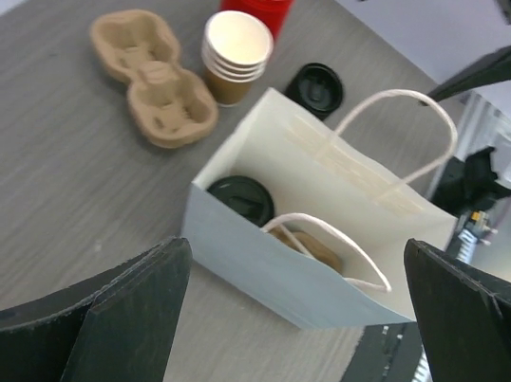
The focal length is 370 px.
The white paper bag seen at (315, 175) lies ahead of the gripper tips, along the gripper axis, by 196mm.
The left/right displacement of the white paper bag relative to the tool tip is 17mm to the right.
